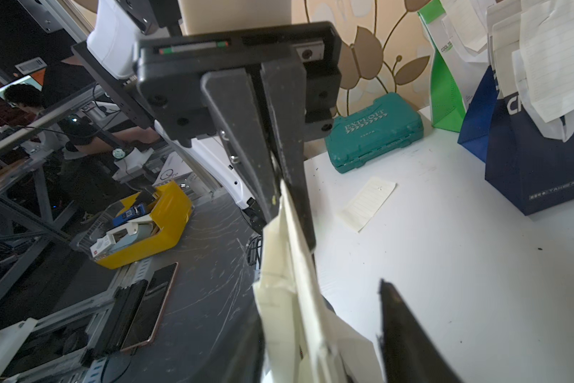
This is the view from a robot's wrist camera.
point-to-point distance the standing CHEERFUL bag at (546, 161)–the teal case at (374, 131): 33.2 cm
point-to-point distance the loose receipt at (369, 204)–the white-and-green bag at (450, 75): 30.9 cm
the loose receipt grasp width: 6.1 cm
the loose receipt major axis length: 13.2 cm
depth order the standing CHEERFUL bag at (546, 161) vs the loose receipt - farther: The loose receipt
